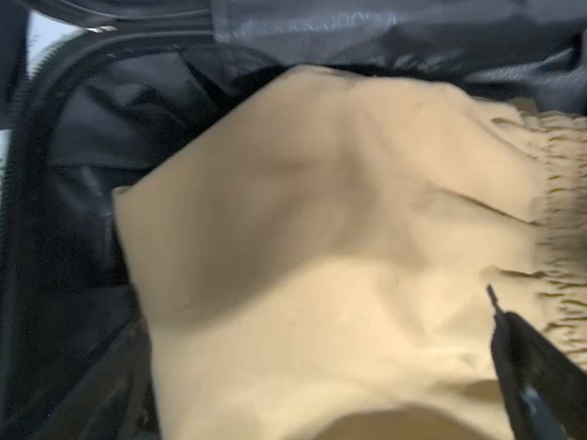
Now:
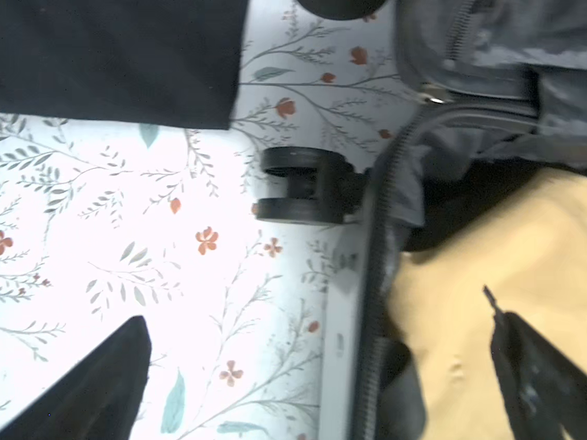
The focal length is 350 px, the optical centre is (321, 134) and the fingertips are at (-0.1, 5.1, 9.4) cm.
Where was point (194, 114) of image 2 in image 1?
out of view
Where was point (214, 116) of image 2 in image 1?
out of view
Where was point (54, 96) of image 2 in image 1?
out of view
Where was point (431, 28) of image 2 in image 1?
out of view
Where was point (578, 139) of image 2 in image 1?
[267, 39]
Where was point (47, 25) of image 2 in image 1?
out of view
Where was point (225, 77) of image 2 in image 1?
out of view
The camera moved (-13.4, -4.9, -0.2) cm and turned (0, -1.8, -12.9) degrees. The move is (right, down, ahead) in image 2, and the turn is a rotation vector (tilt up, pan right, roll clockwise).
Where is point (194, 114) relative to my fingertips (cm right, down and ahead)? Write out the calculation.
Same point in image 1: out of view, so can't triangulate
Depth by eye ≈ 24.5 cm
Right of the camera = (x - centre x) · depth / focal length = (194 - 321) · 24.5 / 350 = -8.9 cm
Down from the camera = (y - centre y) · depth / focal length = (114 - 134) · 24.5 / 350 = -1.4 cm
Offset = (right, down, depth) - fingertips = (-8.9, -1.4, 24.5) - (-0.1, 5.1, 9.4) = (-8.8, -6.5, 15.1) cm
Between the fingers? no
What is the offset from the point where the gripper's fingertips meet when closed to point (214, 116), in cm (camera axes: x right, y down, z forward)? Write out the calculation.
Same point in image 1: out of view, so can't triangulate
Depth by eye ≈ 24.7 cm
Right of the camera = (x - centre x) · depth / focal length = (214 - 321) · 24.7 / 350 = -7.6 cm
Down from the camera = (y - centre y) · depth / focal length = (116 - 134) · 24.7 / 350 = -1.3 cm
Offset = (right, down, depth) - fingertips = (-7.6, -1.3, 24.7) - (-0.1, 5.1, 9.4) = (-7.5, -6.4, 15.3) cm
Between the fingers? no
